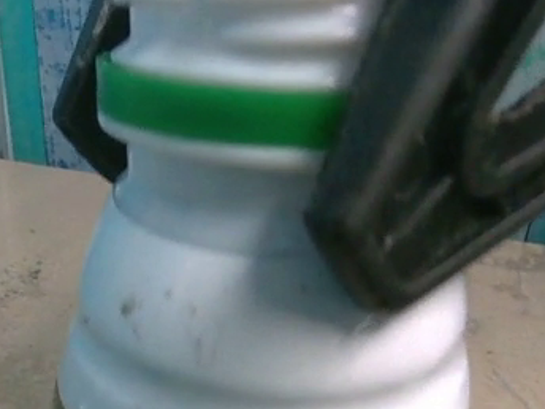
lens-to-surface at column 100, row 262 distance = 0.065 meters
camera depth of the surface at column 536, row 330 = 0.420 meters
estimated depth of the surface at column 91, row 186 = 0.643 meters
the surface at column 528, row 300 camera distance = 0.464 meters
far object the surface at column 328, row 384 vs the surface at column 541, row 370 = the surface at column 541, row 370
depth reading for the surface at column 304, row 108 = 0.051 meters
